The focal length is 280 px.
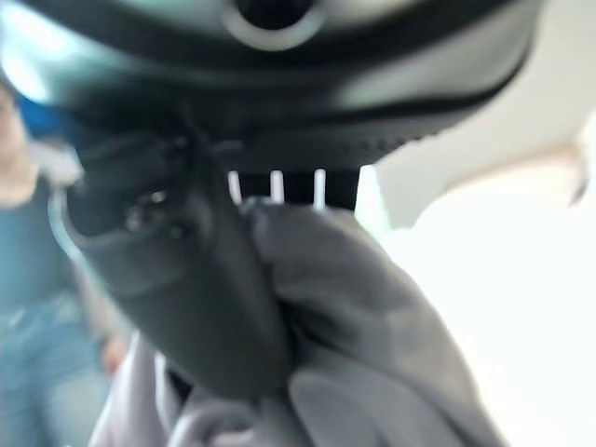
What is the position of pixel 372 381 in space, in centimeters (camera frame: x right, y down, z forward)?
(2.1, 4.3, 8.1)

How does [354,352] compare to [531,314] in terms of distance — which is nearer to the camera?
[354,352]

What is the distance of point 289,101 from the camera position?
6.1 centimetres

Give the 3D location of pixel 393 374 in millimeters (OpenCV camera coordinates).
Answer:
(28, 41, 81)

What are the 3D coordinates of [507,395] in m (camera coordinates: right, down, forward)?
(0.181, 0.140, 0.242)

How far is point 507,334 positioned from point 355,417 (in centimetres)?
30.9

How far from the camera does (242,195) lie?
132 mm

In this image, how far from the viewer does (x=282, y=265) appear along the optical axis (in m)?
0.091

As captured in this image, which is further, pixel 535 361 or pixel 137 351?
pixel 535 361

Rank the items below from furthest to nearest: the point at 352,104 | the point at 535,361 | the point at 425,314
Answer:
the point at 535,361
the point at 425,314
the point at 352,104

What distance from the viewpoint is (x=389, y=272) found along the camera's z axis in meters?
0.090

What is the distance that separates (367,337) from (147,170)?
0.072 m

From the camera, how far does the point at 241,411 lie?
0.080m

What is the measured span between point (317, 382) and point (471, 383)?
4.9 centimetres

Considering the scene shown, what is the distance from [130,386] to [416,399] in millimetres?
96

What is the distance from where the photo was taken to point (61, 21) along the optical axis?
4.8cm

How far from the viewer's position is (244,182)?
0.129 meters

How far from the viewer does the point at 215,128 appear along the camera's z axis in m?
0.065

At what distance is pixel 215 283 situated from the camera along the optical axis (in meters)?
0.059

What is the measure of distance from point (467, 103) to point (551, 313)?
1.149 feet

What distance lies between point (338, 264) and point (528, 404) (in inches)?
10.28

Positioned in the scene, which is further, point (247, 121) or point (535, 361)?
point (535, 361)

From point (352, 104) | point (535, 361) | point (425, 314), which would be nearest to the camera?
point (352, 104)
